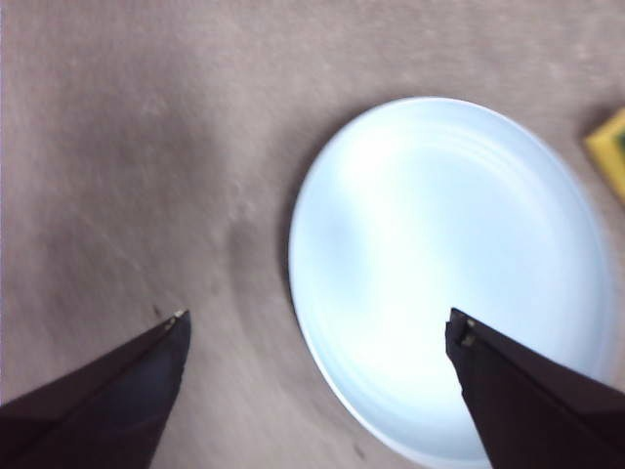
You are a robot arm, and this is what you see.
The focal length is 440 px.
Which side edge of the image, left or right, would the plate at column 435, row 207 reach if pushed sideways along the longest route out?
left
Would you agree or disagree that, from the camera's view, the sponge is not on the gripper's left?
agree
To set a sponge in the same half of the image as the sponge, should the robot put it in the left or right half?
right
If this photo were flipped vertically, which side would the plate at column 435, row 207 be on, left or right?
right
